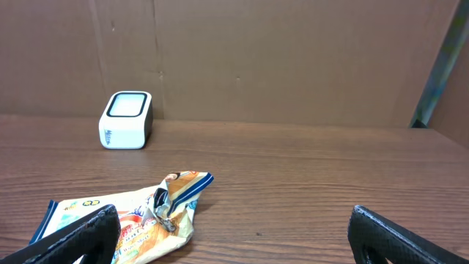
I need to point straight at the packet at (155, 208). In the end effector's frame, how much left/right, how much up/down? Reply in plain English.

The sideways and vertical offset from the gripper's axis to the packet at (155, 208) is 90 millimetres to the left and 124 millimetres down.

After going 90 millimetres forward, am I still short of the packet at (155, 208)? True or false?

true

